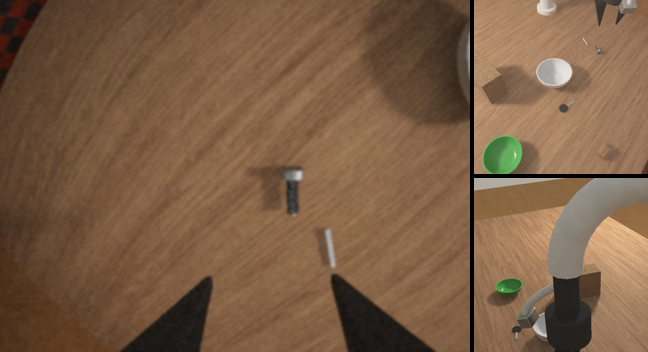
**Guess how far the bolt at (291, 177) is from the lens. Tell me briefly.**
I'd estimate 192 mm.

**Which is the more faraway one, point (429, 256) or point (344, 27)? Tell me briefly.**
Point (429, 256), I'd say.

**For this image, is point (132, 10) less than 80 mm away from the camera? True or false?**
False

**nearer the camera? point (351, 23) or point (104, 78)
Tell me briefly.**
Point (351, 23).

